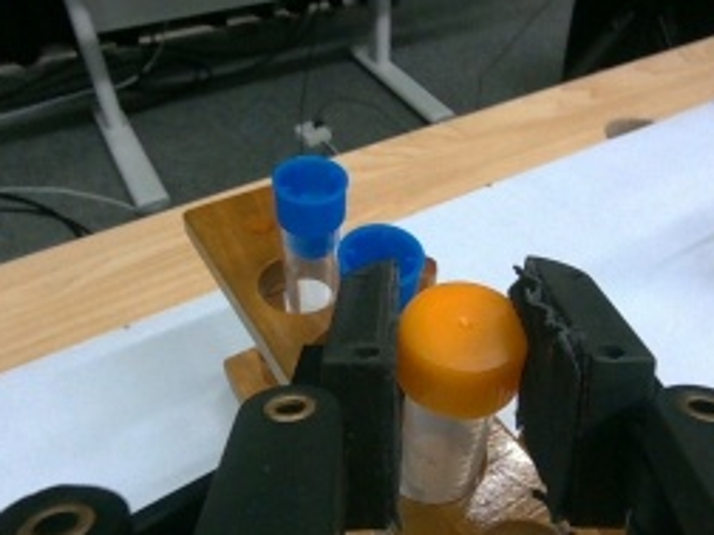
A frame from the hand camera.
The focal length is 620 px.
Suppose someone stood far beyond both objects, looking straight back toward the camera. Which would be farther from them, the smooth round orange cap at pixel (463, 341) or the blue cap at pixel (307, 176)?
Answer: the smooth round orange cap
If the camera fired its flash, would the blue cap at pixel (307, 176) catch more of that light than the smooth round orange cap at pixel (463, 341)?
Answer: no
If the robot finishes with the blue cap at pixel (307, 176) and moves on to the smooth round orange cap at pixel (463, 341), is its sideways motion in the image to the left or right?
Answer: right
Which way, leftward or rightward in the camera's view, must the smooth round orange cap at pixel (463, 341) be slid to knock into the blue cap at pixel (307, 176)?
Answer: leftward
